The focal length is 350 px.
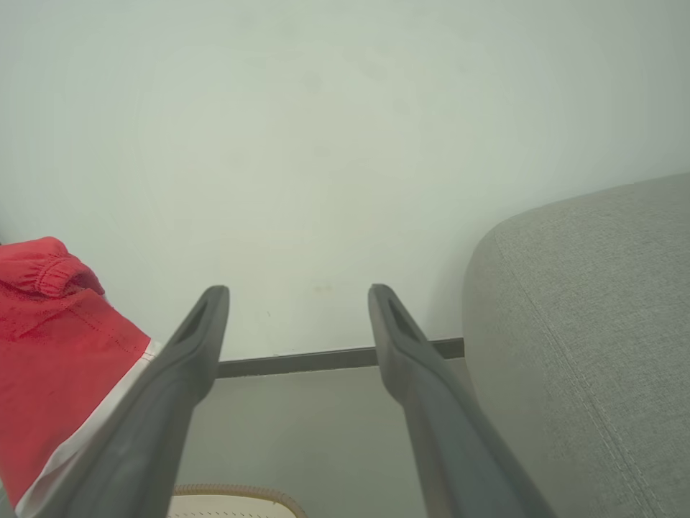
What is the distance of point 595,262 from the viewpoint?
1.088 feet

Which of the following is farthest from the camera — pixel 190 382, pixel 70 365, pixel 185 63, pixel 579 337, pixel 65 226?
pixel 65 226

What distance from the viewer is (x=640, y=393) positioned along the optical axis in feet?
0.750

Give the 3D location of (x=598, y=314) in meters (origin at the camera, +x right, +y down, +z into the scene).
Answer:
(0.199, 0.044, 0.288)

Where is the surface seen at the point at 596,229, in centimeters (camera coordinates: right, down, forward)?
(24.8, -2.9, 37.0)

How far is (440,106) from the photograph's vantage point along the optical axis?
492 mm

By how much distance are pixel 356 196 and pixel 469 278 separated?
8.24 inches

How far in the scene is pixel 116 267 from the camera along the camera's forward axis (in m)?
0.689

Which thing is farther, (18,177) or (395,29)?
(18,177)

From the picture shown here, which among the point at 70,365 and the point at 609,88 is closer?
the point at 70,365

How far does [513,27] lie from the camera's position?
0.441m

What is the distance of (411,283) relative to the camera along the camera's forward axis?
0.633 metres

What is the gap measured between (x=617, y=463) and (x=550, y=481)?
0.191 ft

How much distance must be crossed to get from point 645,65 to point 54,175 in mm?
899

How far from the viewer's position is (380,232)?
1.943 feet

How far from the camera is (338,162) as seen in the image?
1.778ft

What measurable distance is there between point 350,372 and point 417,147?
0.475 metres

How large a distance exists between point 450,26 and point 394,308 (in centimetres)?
46.5

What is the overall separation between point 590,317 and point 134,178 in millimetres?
661

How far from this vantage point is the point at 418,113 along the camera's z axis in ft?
1.634

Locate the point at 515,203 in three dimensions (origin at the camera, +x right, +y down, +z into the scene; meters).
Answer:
(0.248, -0.081, 0.545)

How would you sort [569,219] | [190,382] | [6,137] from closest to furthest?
1. [190,382]
2. [569,219]
3. [6,137]
